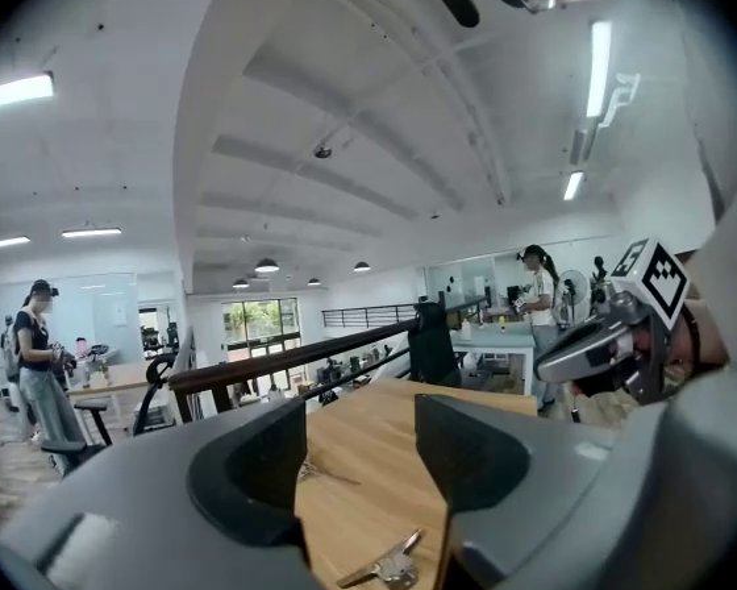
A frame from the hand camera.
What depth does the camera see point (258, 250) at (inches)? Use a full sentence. The distance between the lens and point (258, 250) is 237.6 in.
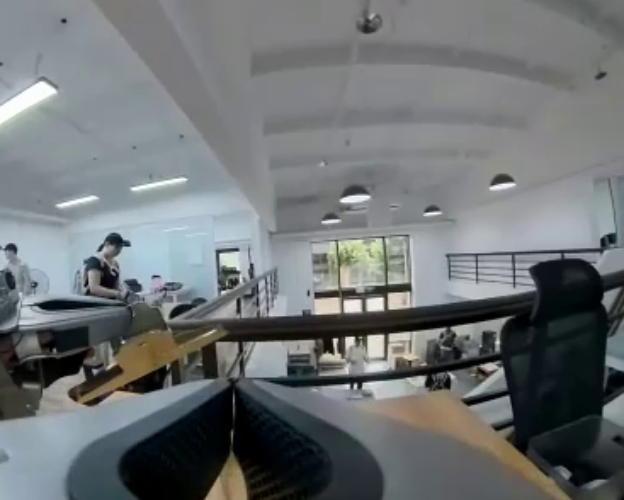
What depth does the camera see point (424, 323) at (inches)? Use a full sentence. The distance between the lens and point (424, 323) is 36.2 in.
